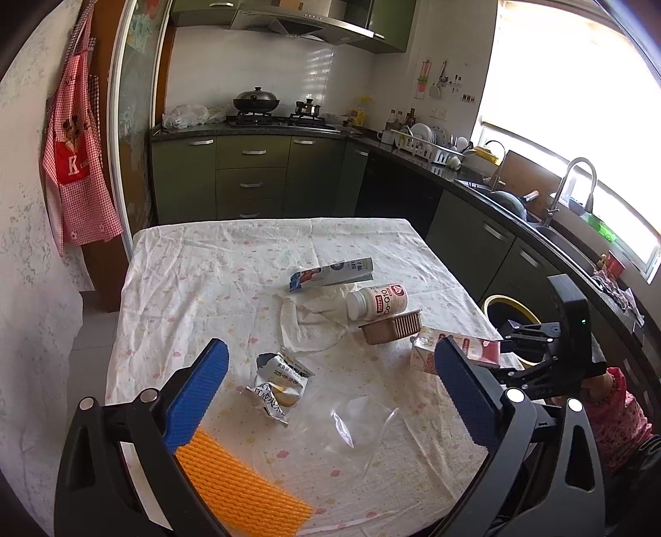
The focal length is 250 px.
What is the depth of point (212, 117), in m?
1.38
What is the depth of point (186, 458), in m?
0.15
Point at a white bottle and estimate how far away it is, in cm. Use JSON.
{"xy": [370, 302], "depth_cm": 33.4}
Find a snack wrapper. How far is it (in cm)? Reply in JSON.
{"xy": [281, 379], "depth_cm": 23.8}
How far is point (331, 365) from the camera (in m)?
0.29
